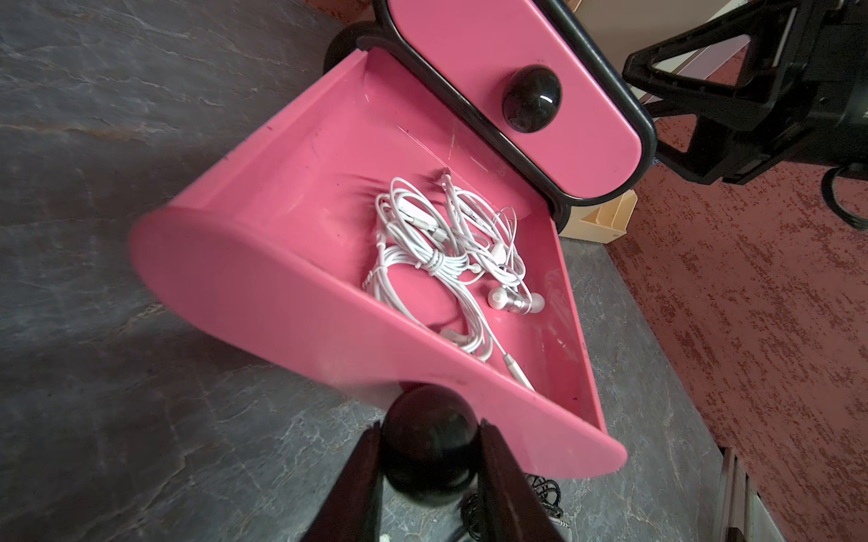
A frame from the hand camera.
The width across the black knob at (531,98) works out to 30 mm.
